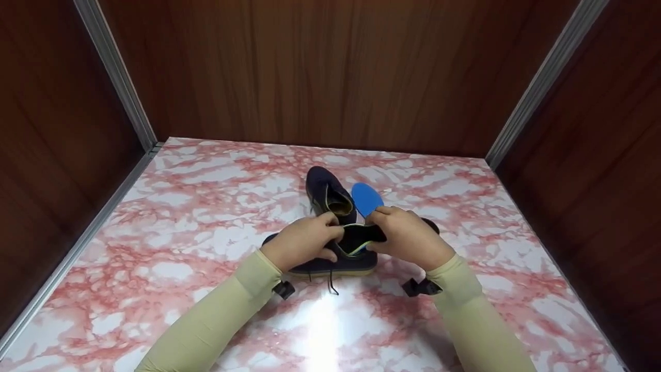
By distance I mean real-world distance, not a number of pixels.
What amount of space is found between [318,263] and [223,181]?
390mm

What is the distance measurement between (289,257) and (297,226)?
0.196 feet

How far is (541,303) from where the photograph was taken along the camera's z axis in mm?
591

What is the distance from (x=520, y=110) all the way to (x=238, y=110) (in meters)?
0.881

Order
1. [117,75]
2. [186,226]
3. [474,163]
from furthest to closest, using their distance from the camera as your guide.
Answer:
[474,163] → [117,75] → [186,226]

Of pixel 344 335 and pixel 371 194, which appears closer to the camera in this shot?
pixel 344 335

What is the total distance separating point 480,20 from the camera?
0.686 meters

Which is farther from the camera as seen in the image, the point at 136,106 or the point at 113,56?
the point at 136,106

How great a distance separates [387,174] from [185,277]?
622 millimetres

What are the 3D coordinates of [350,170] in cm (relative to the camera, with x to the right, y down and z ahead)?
(7.9, -5.7, 86.6)

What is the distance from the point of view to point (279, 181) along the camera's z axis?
2.636 ft

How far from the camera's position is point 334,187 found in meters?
0.678

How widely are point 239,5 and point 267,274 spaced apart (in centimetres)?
63.7

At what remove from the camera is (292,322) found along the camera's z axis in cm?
52.6

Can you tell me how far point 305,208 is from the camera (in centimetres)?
74.0

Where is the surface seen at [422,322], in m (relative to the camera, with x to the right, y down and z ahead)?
(0.195, 0.268, 0.544)

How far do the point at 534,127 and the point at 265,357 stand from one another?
0.959m

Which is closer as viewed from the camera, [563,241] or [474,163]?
[563,241]

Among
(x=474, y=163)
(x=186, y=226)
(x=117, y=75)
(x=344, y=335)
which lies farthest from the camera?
(x=474, y=163)

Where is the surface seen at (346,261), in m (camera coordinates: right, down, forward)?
(0.046, 0.155, 0.576)

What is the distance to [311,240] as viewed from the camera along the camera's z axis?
0.495m

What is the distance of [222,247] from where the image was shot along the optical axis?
2.080 ft

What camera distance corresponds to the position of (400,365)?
1.605 feet
